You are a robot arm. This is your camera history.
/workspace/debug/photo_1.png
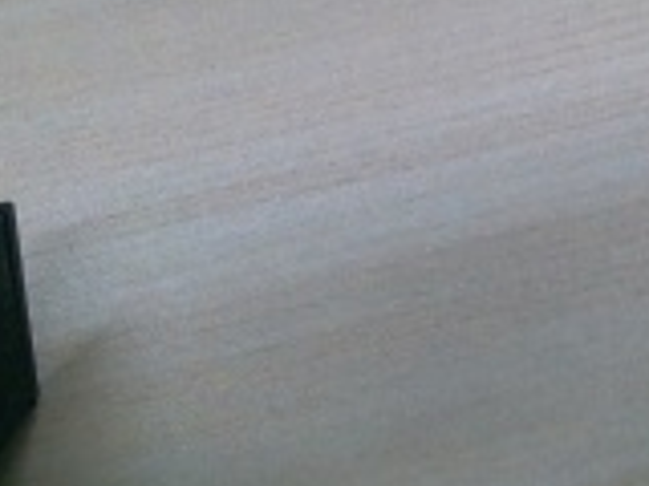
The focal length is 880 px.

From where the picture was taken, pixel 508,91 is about 0.112m away.
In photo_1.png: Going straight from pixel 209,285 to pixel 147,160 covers 0.019m.
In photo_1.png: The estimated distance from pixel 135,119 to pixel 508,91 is 0.048m.
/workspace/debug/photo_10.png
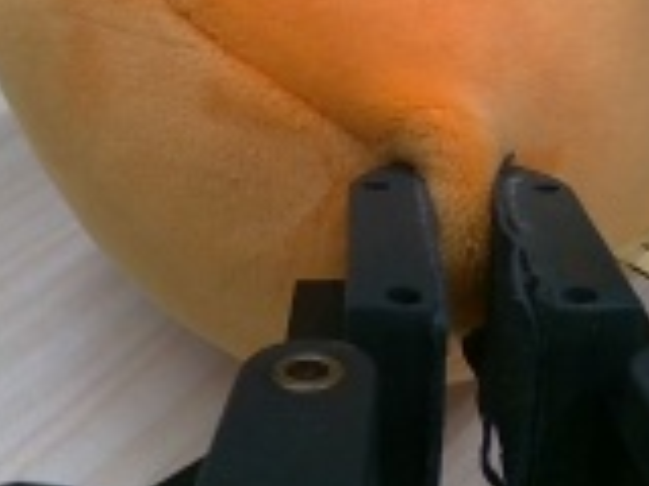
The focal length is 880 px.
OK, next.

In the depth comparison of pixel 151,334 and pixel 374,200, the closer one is pixel 374,200.
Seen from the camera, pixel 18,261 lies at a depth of 0.198m.
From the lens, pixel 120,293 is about 0.193m away.
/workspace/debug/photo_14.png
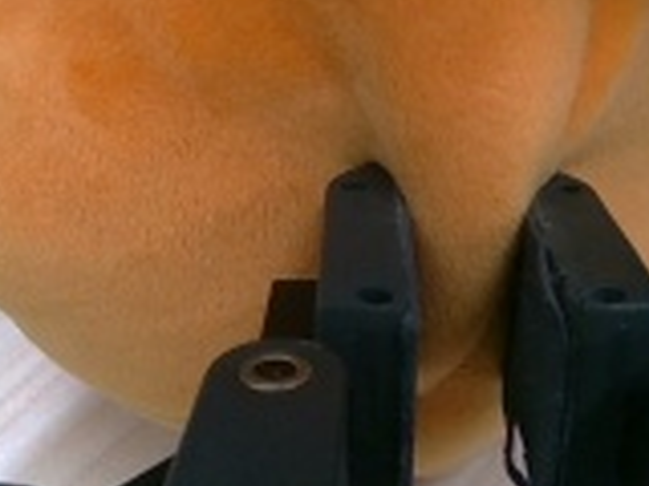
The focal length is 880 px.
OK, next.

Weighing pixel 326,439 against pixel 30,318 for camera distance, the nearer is pixel 326,439.
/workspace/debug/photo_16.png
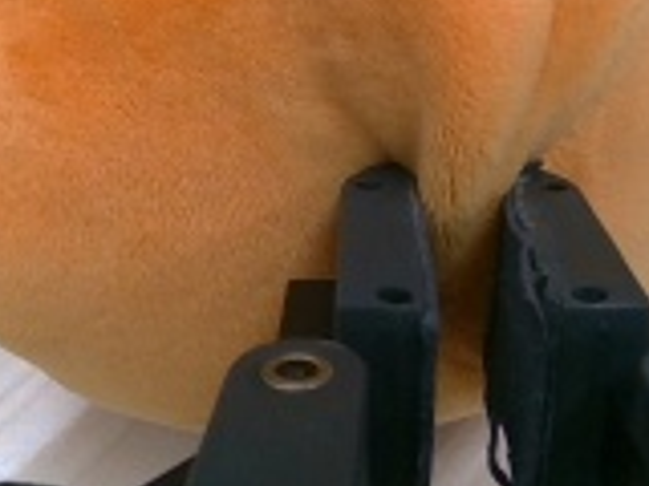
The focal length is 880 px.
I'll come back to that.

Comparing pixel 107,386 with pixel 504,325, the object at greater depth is pixel 107,386.
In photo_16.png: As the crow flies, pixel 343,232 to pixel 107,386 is 0.050m.
